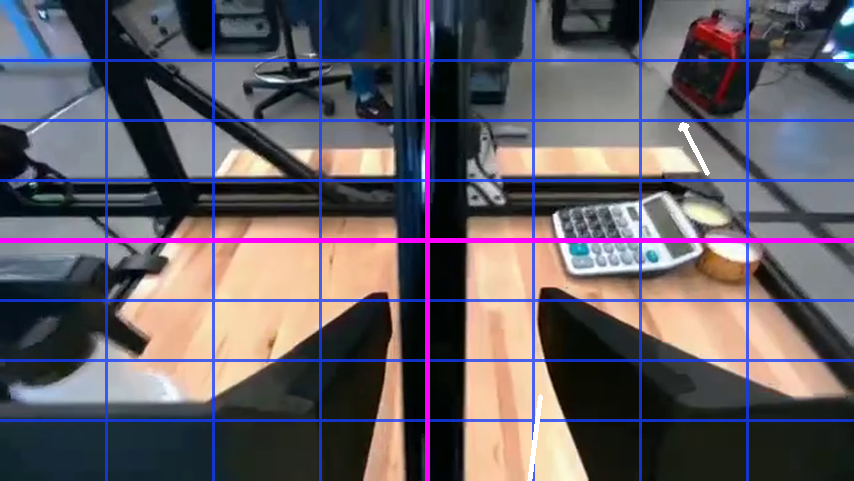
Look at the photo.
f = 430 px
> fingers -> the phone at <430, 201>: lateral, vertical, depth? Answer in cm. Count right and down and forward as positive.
[-1, -3, -2]
